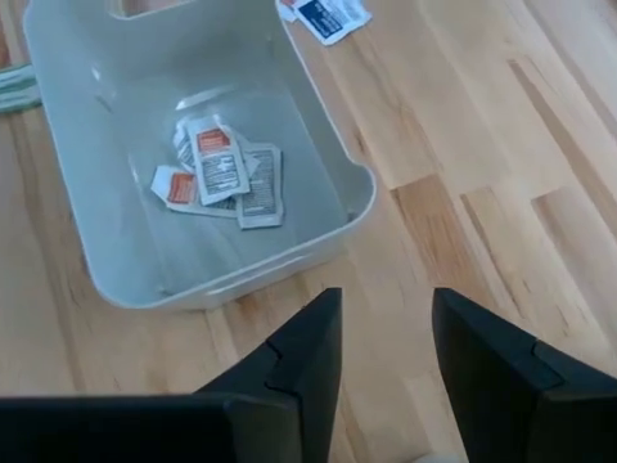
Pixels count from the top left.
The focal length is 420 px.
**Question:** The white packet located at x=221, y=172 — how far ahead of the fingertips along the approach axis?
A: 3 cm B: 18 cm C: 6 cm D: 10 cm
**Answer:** B: 18 cm

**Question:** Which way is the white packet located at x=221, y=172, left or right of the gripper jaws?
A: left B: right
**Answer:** A: left

